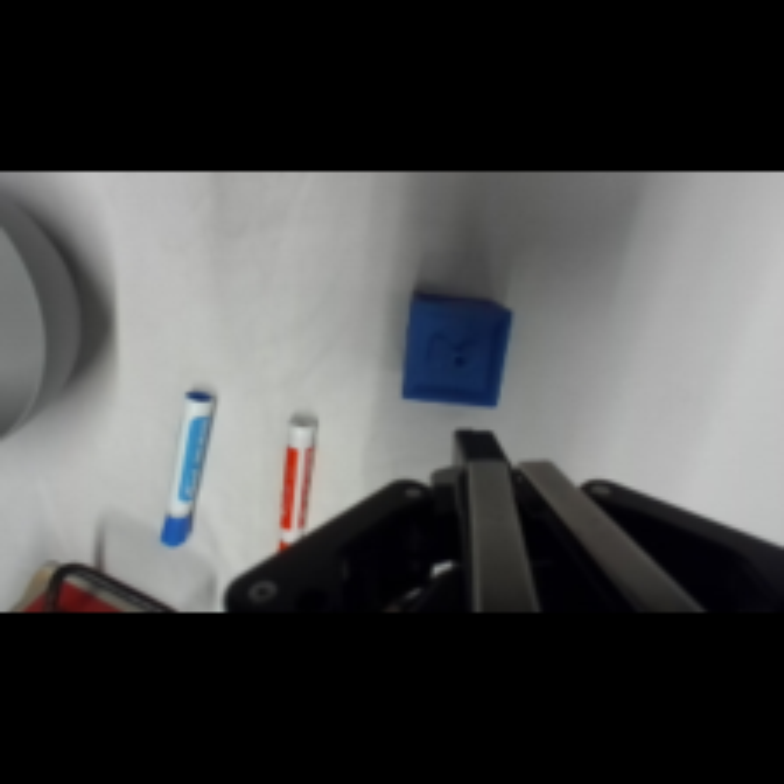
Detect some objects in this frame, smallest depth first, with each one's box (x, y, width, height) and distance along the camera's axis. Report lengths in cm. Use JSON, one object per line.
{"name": "gray round container", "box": [0, 200, 80, 238], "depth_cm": 21.8}
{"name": "blue cube", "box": [402, 294, 109, 112], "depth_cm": 22.6}
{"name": "blue and white marker", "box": [161, 392, 56, 158], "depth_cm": 28.2}
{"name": "red and white marker", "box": [280, 416, 38, 137], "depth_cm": 28.7}

